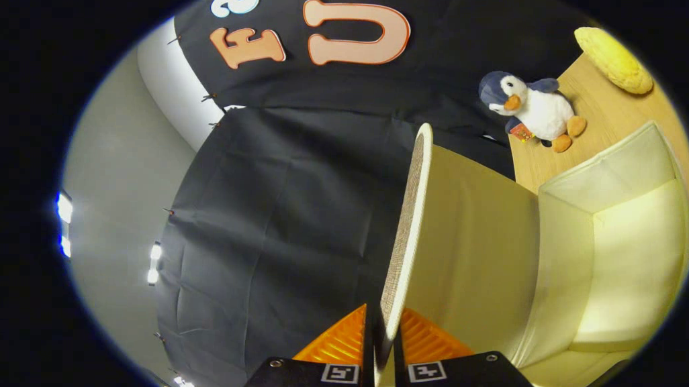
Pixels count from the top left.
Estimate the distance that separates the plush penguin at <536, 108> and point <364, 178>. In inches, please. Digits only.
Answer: 25.0
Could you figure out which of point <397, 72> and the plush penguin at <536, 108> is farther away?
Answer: point <397, 72>
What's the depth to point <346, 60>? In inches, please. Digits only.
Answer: 24.7
